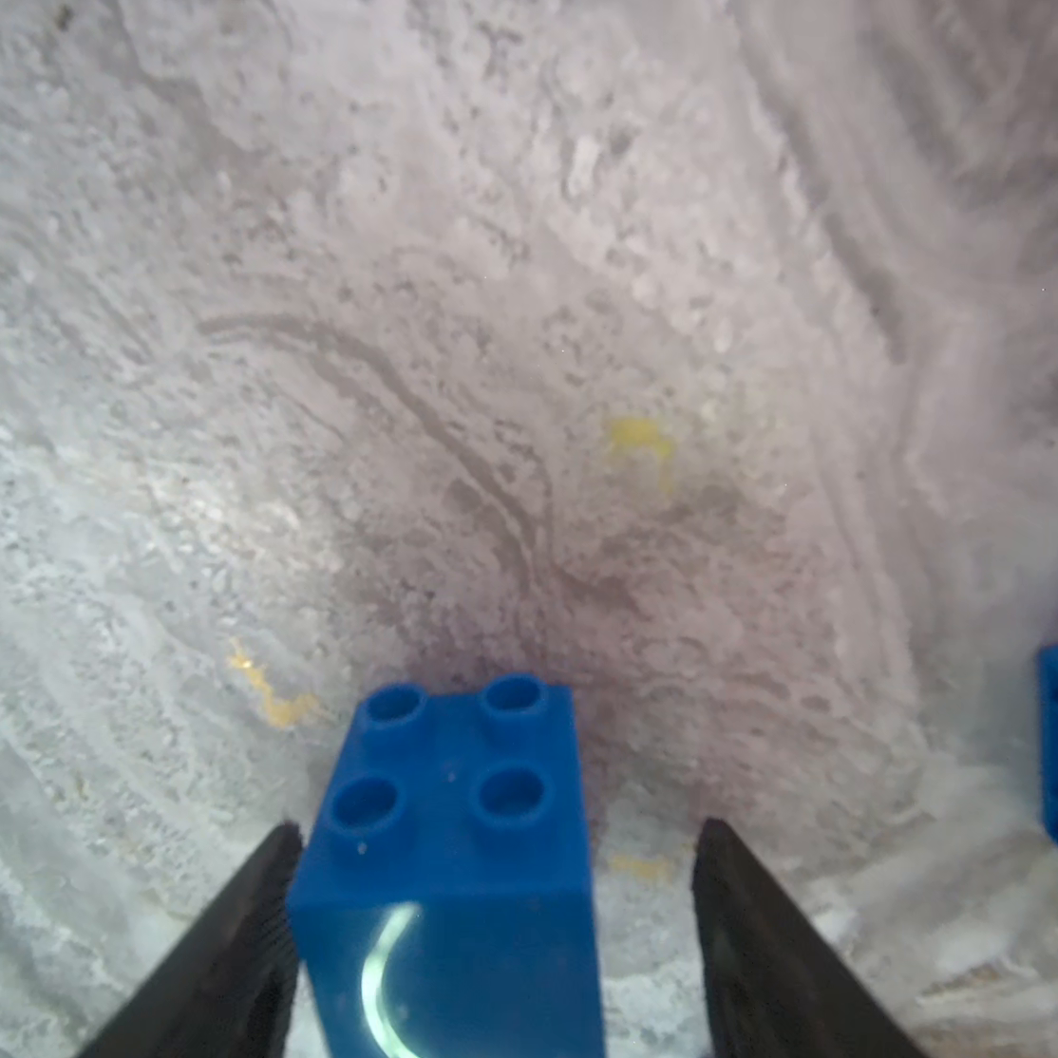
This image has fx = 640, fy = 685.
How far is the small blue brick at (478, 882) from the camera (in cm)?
6.5
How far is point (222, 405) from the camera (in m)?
0.081
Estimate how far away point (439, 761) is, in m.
0.079
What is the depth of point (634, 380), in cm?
7.8
